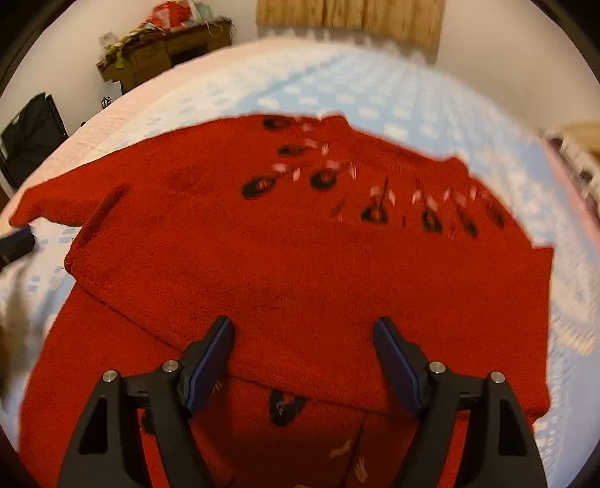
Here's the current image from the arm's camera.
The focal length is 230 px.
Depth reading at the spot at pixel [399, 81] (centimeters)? 39.1 cm
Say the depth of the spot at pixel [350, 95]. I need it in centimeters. 30.1 cm
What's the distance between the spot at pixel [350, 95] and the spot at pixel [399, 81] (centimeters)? 23.5 cm
